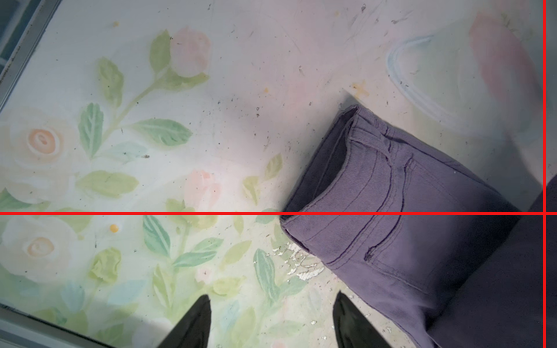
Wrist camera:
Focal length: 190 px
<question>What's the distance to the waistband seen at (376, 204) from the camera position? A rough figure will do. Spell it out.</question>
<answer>twenty centimetres</answer>
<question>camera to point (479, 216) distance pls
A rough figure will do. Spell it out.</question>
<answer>twenty-five centimetres</answer>
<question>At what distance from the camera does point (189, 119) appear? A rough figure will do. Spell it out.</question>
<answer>twenty centimetres</answer>
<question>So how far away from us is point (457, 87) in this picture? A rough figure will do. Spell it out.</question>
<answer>twenty-five centimetres</answer>
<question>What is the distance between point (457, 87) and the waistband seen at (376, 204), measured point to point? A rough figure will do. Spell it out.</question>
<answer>twenty centimetres</answer>
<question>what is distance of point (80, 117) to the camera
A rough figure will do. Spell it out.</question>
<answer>nineteen centimetres</answer>
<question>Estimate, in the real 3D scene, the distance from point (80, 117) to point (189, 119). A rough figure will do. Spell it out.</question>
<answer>ten centimetres</answer>
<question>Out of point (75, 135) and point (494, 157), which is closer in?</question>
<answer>point (75, 135)</answer>
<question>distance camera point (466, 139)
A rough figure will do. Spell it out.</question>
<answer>twenty-six centimetres</answer>
